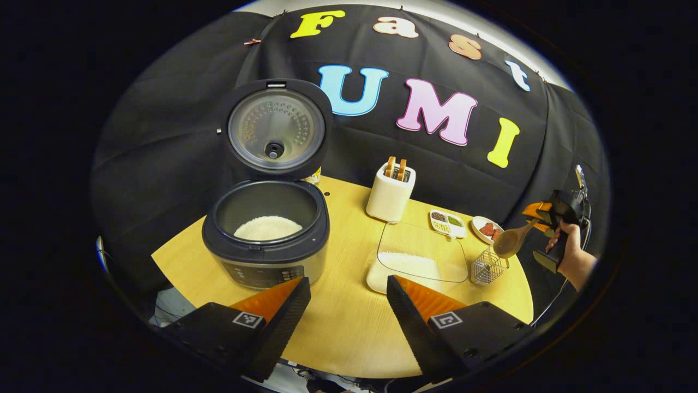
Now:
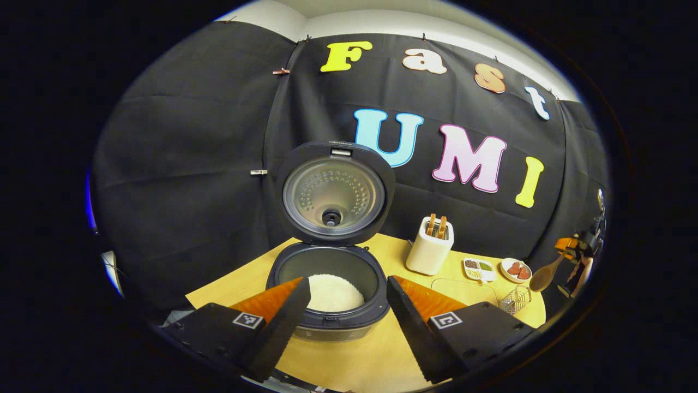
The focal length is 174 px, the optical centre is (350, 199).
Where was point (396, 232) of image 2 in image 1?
[358, 180]
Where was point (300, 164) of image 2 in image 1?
[241, 100]
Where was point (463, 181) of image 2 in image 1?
[429, 131]
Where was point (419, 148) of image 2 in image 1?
[383, 98]
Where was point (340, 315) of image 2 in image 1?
[267, 245]
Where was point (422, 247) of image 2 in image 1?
[380, 189]
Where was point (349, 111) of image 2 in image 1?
[314, 68]
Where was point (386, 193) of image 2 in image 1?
[325, 122]
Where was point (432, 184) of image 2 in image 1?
[397, 132]
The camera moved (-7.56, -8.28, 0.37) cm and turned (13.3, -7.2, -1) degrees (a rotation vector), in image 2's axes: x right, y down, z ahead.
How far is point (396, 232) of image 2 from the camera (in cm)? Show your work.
Match in image 1: (358, 180)
Lens distortion: small
Corrected for the turn = (358, 180) rotated by (-13.3, 7.2, 1) degrees = (380, 221)
Shift in x = 380 - 396 = -16 px
Pixels from centre = 380 - 350 = 30 px
Depth = (focal length × move right - pixels from centre × move ahead) / shift = (174 × (-7.56) - 30 × 0.37) / (-16) = (-1315.44 - 11.1) / (-16) = -1326.54 / (-16) = 82.9 cm
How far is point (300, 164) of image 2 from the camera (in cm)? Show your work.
Match in image 1: (241, 100)
Lens distortion: too large to triangulate
Depth ≈ 28.7 cm
